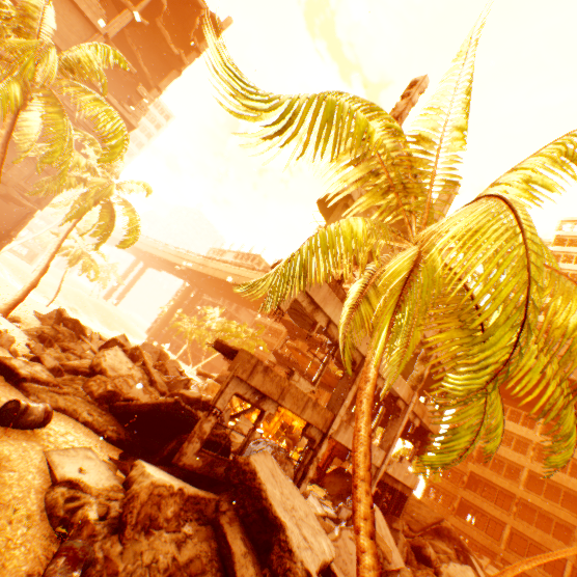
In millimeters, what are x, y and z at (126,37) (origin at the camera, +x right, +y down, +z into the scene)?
(-13457, -20823, 27541)

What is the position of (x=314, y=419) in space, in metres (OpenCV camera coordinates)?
(0.88, 4.29, 10.90)

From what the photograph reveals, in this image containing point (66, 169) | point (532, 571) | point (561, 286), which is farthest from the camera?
point (532, 571)

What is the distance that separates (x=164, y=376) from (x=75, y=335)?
173 inches

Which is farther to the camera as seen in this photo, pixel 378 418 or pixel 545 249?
pixel 378 418

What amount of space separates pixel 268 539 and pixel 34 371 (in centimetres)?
760

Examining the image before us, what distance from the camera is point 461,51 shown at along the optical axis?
3.11 m

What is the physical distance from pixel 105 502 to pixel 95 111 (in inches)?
450

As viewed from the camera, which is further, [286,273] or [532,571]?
[532,571]

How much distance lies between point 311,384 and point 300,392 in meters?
0.65

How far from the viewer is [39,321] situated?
19044mm

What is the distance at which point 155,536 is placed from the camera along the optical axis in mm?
6024

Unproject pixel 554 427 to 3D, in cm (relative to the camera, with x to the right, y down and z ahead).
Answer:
(395, 205, 488)

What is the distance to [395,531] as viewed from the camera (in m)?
13.2

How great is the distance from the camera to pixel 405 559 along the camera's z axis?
1298 centimetres

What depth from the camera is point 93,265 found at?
117ft

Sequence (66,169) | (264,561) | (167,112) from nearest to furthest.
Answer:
1. (264,561)
2. (66,169)
3. (167,112)

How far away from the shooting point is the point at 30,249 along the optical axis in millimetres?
60986

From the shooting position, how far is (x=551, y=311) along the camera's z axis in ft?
13.4

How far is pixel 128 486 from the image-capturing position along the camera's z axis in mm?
6874

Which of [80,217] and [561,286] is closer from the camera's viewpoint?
[561,286]

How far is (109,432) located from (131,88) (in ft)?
116

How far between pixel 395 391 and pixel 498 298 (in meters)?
13.2
